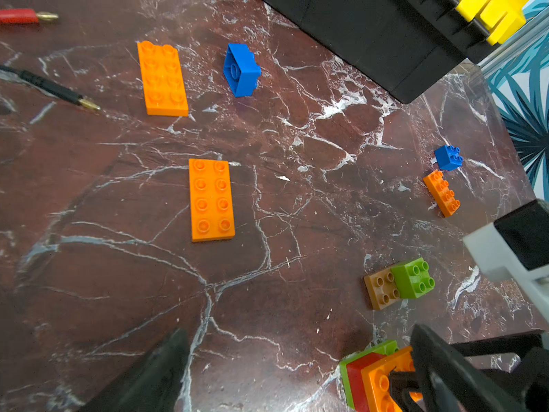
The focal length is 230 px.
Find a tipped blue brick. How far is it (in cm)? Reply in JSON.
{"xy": [241, 69], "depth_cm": 21.7}
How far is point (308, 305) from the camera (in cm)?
20.6
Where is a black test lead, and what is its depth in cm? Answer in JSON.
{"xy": [52, 87], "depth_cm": 16.6}
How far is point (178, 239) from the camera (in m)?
0.176
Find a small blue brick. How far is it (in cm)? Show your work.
Position in the image: (448, 157)
Edge pixels: (444, 145), (453, 170)
Apparent span = √((453 - 444)² + (170 - 145)²) = 27 px
True span ≈ 4.1 cm
Distance from the camera = focal length · true span / apparent span = 230 · 4.1 / 27 = 34.9 cm
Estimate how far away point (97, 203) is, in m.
0.161
